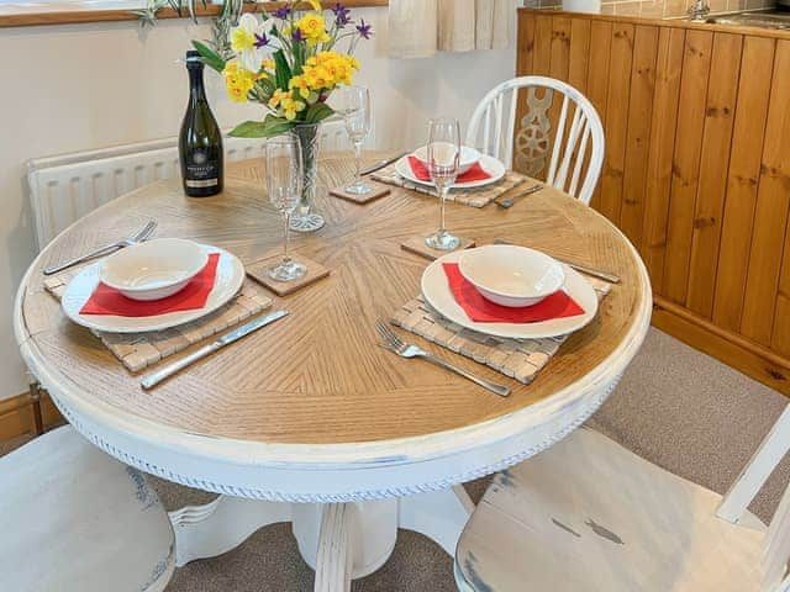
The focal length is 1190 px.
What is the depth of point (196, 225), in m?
2.028
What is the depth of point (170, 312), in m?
1.678
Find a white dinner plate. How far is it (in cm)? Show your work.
Pixel: (159, 321)
Endpoints: (64, 312), (243, 281)
Size in the image = √((243 - 64)² + (312 - 281)²) = 182 px
Physical size ≈ 26.3 cm
Depth = focal length · physical size / size in the image = 1190 · 26.3 / 182 = 172.0 cm
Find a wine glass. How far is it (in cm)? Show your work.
Pixel: (285, 195)
Endpoints: (284, 135), (288, 280)
Size in the image = √((288 - 284)² + (280 - 135)²) = 145 px
Physical size ≈ 21.6 cm
Depth = focal length · physical size / size in the image = 1190 · 21.6 / 145 = 177.3 cm
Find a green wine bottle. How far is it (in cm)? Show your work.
Pixel: (199, 138)
Endpoints: (194, 51), (203, 196)
Size in the image = √((203 - 194)² + (196 - 51)²) = 145 px
Physical size ≈ 26.3 cm
Depth = focal length · physical size / size in the image = 1190 · 26.3 / 145 = 215.8 cm
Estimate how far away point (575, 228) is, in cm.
200.3
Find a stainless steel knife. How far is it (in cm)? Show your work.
Pixel: (209, 349)
Endpoints: (141, 385), (286, 311)
Size in the image = √((286 - 141)² + (385 - 311)²) = 163 px
Physical size ≈ 21.8 cm
Depth = focal length · physical size / size in the image = 1190 · 21.8 / 163 = 159.2 cm
